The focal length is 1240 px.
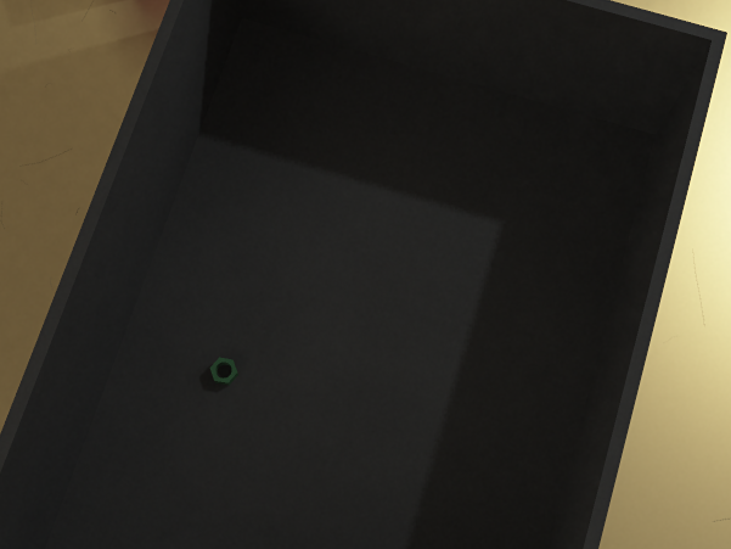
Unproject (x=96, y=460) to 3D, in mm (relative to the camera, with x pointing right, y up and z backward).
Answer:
(-141, -98, -651)

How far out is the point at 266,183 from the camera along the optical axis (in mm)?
695

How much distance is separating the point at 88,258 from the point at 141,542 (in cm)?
16.3

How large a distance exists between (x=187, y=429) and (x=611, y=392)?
0.735 feet

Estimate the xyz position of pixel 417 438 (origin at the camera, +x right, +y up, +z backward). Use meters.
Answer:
(0.028, -0.087, -0.655)

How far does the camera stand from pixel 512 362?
2.189 feet

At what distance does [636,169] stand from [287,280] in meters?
0.206

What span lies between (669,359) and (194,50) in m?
0.302

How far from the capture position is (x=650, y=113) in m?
0.682

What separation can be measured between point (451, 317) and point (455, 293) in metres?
0.013

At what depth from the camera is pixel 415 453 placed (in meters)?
0.653

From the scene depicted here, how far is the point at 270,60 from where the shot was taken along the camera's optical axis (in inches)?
28.18

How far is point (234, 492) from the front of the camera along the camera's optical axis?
64.7 centimetres

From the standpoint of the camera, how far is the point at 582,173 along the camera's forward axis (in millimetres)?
697

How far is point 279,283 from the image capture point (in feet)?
2.227

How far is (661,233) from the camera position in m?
0.571

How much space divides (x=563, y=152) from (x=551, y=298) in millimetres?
86

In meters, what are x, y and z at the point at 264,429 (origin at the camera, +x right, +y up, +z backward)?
(-0.053, -0.082, -0.656)
